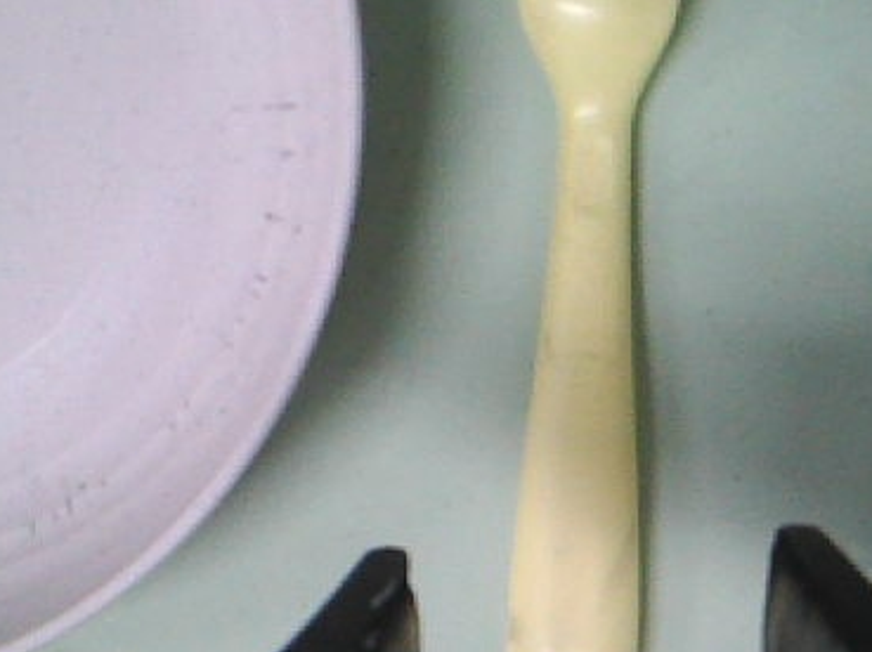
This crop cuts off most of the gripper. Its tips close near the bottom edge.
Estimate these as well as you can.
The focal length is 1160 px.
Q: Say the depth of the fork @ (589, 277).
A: Approx. 19cm.
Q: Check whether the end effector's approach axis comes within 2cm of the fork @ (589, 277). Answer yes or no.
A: Yes.
